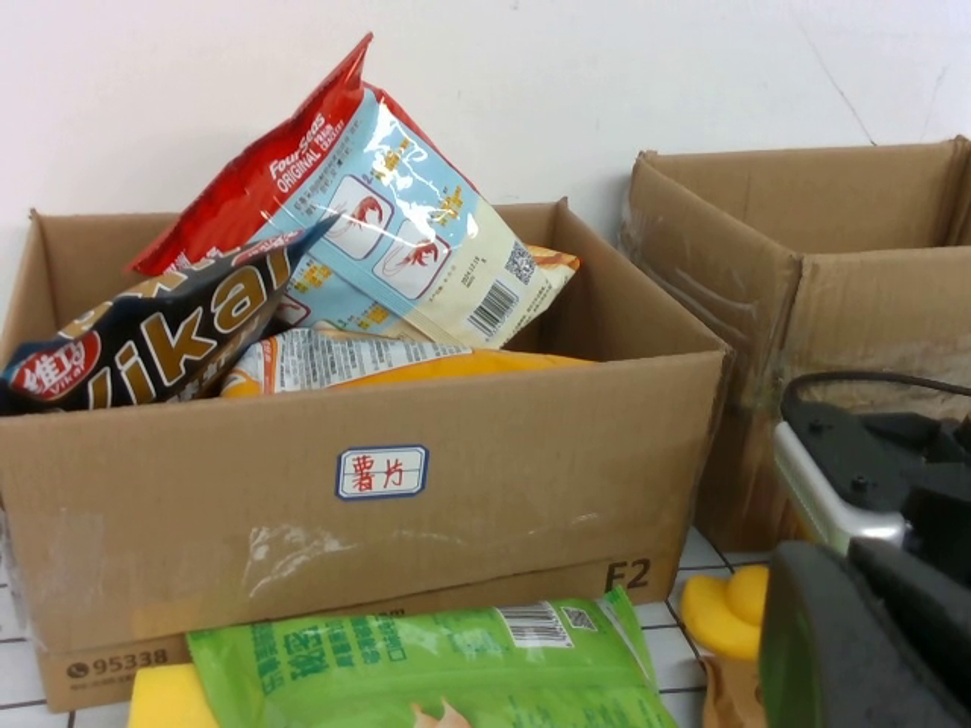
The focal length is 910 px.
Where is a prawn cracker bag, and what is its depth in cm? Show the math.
Position in the image: (565, 663)
Endpoints: (193, 658), (648, 658)
Apparent size = 648 − 193 = 455 px
Real size ≈ 19.9 cm
Distance from the camera = focal length × real size ÷ apparent size = 910 × 19.9 ÷ 455 = 39.8 cm
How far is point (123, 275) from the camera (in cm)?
50.9
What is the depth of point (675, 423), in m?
0.419
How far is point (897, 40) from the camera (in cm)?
59.6
